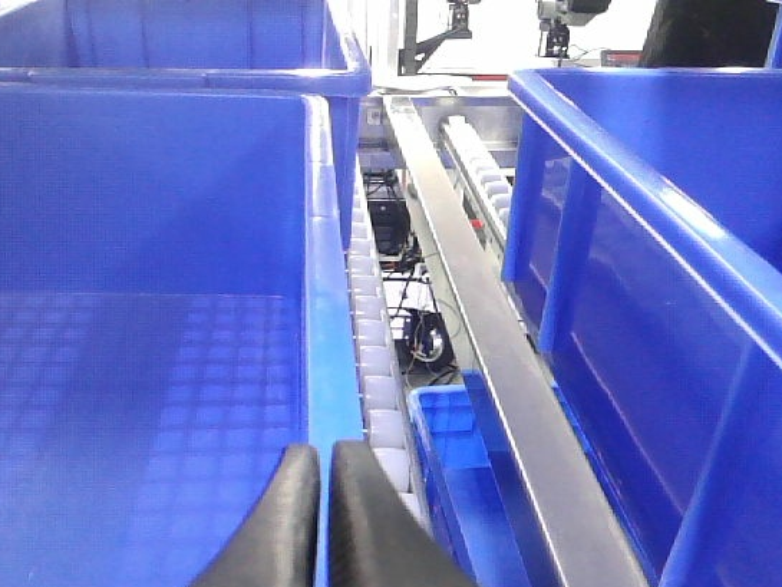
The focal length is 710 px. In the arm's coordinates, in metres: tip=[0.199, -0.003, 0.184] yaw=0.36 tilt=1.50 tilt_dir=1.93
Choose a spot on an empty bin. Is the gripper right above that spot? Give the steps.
Empty bin: at (102, 360)
Spot straight below the gripper: below the picture
Error right in the picture ≈ -0.143 m
Error up in the picture ≈ 0.323 m
Picture right, in the arm's axes = (cos(yaw), sin(yaw)) = (cos(0.36), sin(0.36)) = (0.936, 0.352)
Picture up, in the arm's axes = (-sin(yaw), cos(yaw)) = (-0.352, 0.936)
Move = error right × picture right + error up × picture up = -0.143 × (0.936, 0.352) + 0.323 × (-0.352, 0.936) = (-0.248, 0.252) m
New position = tip + move = (0.199, -0.003) + (-0.248, 0.252) = (-0.049, 0.249) m
Distance to move = √((-0.248)² + 0.252²) = 0.354 m
Lined up (within 0.02 m)? 0.354 ≥ 0.02, so no
